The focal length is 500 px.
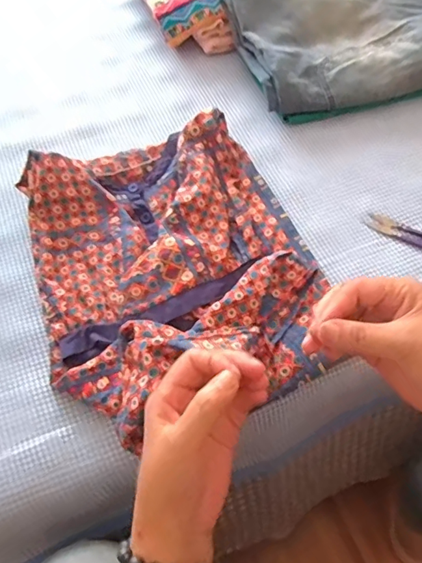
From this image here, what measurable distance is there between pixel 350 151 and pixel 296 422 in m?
0.346

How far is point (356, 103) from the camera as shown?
0.659 meters

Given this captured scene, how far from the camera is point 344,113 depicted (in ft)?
2.185

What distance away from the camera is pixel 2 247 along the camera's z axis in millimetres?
570

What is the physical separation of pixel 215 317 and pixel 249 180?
193mm

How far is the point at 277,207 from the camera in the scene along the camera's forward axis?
590mm

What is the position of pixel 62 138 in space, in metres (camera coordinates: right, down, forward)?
(-0.193, -0.185, 0.656)

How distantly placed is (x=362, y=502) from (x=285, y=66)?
2.324 feet

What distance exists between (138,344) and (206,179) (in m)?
0.233

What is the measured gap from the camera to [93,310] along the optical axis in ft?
1.677

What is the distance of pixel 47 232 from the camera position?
56.2 cm

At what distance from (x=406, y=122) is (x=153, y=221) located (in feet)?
1.186

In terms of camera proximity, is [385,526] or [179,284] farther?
[385,526]

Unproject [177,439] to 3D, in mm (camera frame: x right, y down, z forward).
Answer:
(-21, 98, 312)

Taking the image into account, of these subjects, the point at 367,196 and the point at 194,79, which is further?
the point at 194,79

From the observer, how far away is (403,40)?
672mm

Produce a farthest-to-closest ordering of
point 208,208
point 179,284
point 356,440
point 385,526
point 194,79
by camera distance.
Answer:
point 385,526, point 194,79, point 356,440, point 208,208, point 179,284

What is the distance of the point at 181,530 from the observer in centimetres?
32.1

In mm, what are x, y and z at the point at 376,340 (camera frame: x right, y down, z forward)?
(111, 39, 334)

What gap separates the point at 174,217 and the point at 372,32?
0.404m

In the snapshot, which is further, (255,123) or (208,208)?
(255,123)

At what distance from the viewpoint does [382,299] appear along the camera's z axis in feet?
1.153

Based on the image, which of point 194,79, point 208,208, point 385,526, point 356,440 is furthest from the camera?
point 385,526
